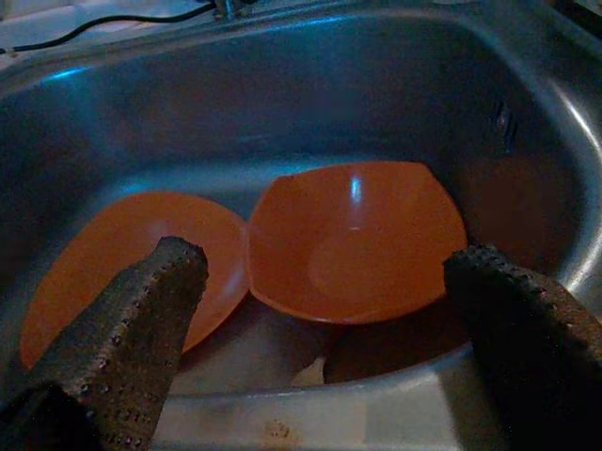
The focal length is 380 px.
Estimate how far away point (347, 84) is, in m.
0.37
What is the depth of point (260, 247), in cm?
33.9
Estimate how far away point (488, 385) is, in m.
0.08
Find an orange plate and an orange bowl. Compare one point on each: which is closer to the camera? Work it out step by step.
Orange plate: at (122, 235), depth ~ 41.3 cm
Orange bowl: at (350, 243), depth ~ 35.8 cm
Compare the depths: 35.8 < 41.3
Closer to the camera: orange bowl
